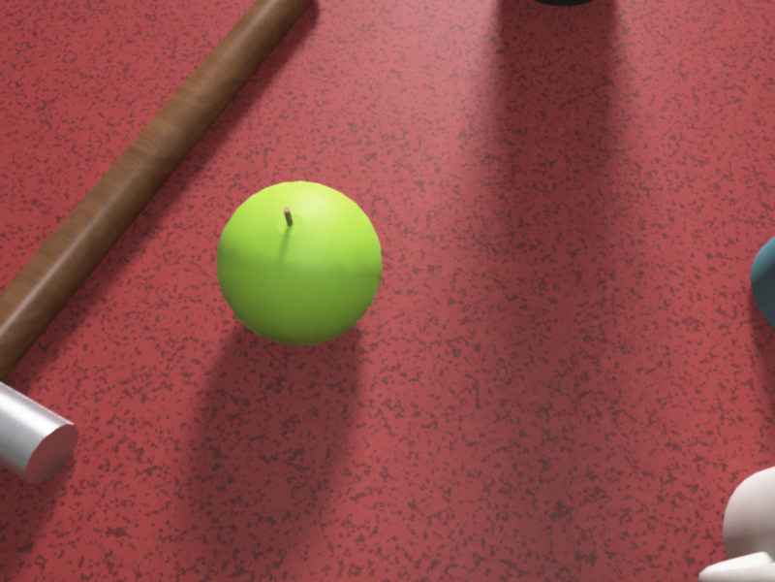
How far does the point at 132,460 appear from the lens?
0.268 meters

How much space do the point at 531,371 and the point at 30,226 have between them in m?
0.263

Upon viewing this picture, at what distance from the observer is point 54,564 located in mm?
250

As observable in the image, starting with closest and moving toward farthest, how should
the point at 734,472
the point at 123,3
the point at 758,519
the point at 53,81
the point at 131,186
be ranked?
the point at 758,519 < the point at 734,472 < the point at 131,186 < the point at 53,81 < the point at 123,3

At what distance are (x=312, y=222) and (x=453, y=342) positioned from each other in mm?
93

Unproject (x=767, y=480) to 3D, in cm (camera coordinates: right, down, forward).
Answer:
(14.7, 7.3, 24.0)

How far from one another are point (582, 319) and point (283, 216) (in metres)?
0.151

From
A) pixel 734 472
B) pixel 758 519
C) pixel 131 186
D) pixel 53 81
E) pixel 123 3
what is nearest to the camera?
pixel 758 519

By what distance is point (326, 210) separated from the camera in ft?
0.817

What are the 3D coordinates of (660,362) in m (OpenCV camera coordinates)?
(0.127, 0.033, 0.288)

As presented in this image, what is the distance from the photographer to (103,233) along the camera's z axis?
0.971 ft

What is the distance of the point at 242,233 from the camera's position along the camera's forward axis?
9.71 inches

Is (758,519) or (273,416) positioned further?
(273,416)

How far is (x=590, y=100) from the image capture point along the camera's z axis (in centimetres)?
35.8

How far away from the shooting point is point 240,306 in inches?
9.86

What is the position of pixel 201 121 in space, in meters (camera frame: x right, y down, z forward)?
(-0.099, -0.090, 0.329)

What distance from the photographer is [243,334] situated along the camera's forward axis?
11.58 inches

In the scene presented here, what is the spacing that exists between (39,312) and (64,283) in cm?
1.7

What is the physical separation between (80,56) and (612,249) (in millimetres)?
327

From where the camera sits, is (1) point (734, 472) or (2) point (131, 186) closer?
(1) point (734, 472)

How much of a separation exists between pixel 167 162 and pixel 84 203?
0.147 feet

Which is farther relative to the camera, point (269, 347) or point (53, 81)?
point (53, 81)

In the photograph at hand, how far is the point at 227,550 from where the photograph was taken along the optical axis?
0.828ft
